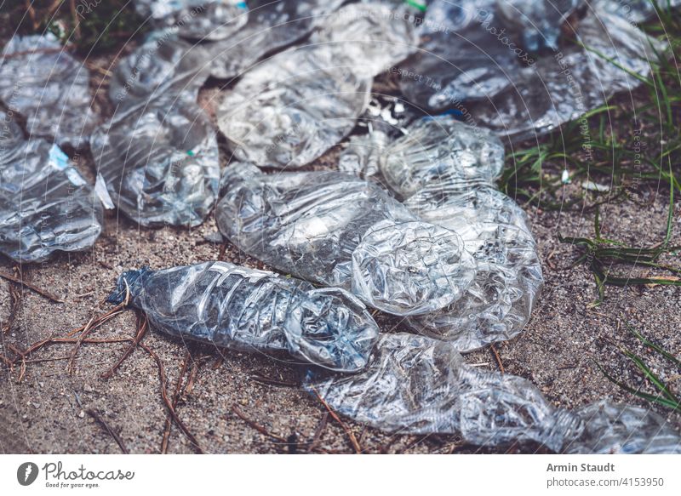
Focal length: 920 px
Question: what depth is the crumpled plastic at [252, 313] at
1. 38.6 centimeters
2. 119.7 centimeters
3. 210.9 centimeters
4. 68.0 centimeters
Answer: 4.

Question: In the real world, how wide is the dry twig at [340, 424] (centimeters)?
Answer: 0.4 centimeters

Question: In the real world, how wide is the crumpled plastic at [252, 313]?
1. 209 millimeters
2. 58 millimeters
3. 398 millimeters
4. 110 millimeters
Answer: 2.

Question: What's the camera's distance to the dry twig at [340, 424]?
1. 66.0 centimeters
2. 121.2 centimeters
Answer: 1.

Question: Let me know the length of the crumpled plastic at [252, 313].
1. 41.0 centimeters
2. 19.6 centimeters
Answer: 2.

